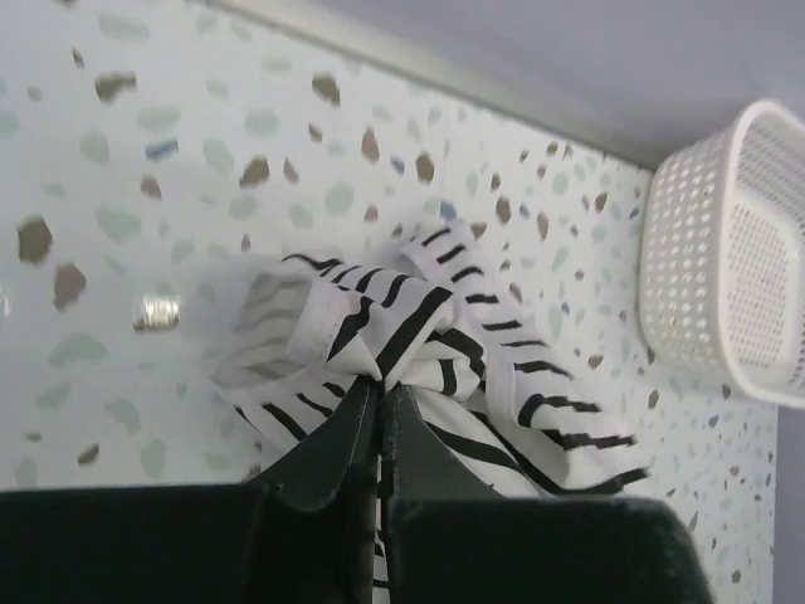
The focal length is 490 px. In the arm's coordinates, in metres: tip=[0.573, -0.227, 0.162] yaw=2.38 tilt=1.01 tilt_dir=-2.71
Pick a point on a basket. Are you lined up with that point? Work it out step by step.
Basket: at (722, 298)
Where the gripper would land, going straight down: (265, 365)
Offset right in the image ≈ 0.301 m
Offset up in the image ≈ 0.044 m
Image right, in the arm's axes = (cos(yaw), sin(yaw)) = (cos(2.38), sin(2.38)) = (-0.724, 0.690)
Image up, in the arm's axes = (-sin(yaw), cos(yaw)) = (-0.690, -0.724)
Move = offset right × image right + offset up × image up = 0.301 × (-0.724, 0.690) + 0.044 × (-0.690, -0.724) = (-0.248, 0.176) m
Goal = tip + move = (0.573, -0.227) + (-0.248, 0.176) = (0.325, -0.051) m
Distance to move = √((-0.248)² + 0.176²) = 0.304 m
Lined up (within 0.02 m)? 0.304 ≥ 0.02, so no
